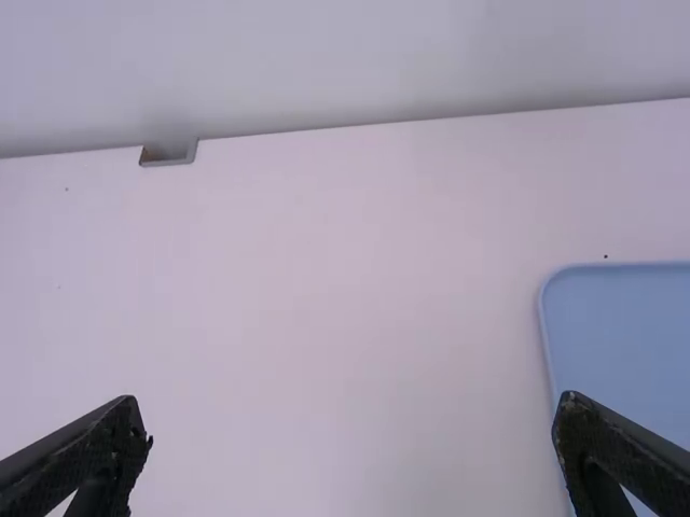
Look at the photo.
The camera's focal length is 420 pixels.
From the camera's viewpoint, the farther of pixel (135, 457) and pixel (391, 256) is pixel (391, 256).
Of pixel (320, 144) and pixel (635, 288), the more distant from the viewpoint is pixel (320, 144).
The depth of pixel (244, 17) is 362 mm.
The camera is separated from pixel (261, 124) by 469 mm.
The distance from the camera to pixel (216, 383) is 337 mm.
